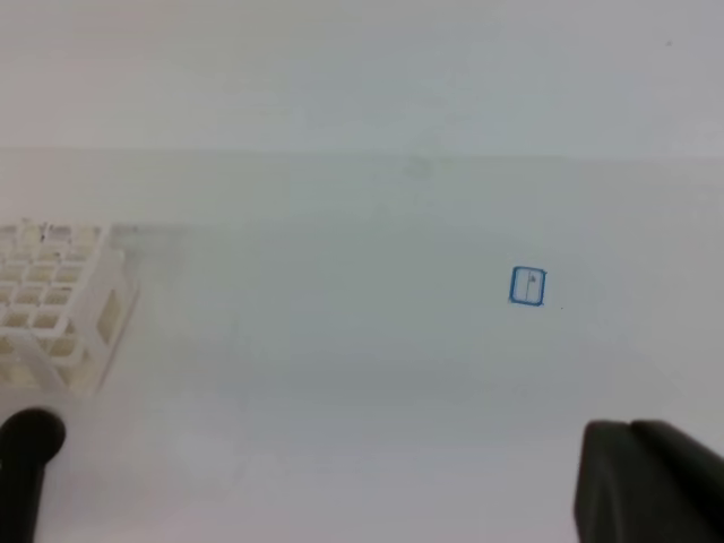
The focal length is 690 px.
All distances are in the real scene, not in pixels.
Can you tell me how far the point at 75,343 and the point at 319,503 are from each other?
194 mm

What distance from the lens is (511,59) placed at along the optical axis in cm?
57.0

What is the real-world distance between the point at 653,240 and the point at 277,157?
1.104 feet

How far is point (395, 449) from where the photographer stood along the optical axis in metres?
0.452

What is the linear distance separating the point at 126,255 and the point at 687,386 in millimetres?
436

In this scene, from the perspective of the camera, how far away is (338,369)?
49.1 centimetres

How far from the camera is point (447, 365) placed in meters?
0.494

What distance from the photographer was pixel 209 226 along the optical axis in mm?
581

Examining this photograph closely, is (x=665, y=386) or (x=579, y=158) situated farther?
(x=579, y=158)

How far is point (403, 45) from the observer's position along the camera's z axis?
563 mm

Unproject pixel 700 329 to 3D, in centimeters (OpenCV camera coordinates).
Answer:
(26.3, 2.9, 52.1)

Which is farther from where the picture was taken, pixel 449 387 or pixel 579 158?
pixel 579 158

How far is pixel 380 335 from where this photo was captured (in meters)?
0.510

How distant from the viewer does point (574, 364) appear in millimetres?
497

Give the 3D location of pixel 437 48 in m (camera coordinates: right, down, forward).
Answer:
(0.071, -0.198, 0.563)

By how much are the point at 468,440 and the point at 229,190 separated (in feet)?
1.007

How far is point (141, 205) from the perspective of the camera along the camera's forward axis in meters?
0.598

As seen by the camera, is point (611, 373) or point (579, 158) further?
point (579, 158)

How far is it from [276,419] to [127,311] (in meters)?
0.148

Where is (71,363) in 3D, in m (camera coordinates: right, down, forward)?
(-0.185, 0.048, 0.462)

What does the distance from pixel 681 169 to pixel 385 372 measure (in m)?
0.358
